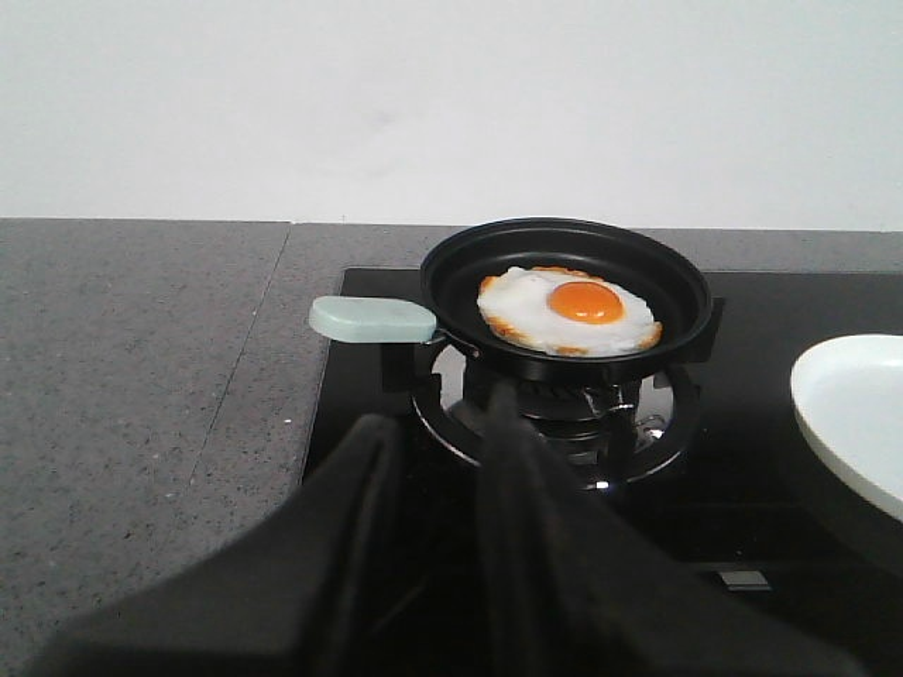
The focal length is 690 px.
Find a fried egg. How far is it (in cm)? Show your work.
Location: (550, 309)
Edge pixels: (479, 296), (661, 330)
Apparent span = sqrt((661 - 479)^2 + (330 - 296)^2) = 185 px
Physical span ≈ 10.5 cm
Depth = focal length * physical span / apparent span = 690 * 10.5 / 185 = 39.2 cm
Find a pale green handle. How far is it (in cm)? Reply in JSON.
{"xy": [343, 318], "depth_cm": 26.5}
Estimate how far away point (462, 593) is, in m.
0.32
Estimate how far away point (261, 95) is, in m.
0.61
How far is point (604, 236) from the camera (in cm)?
46.6
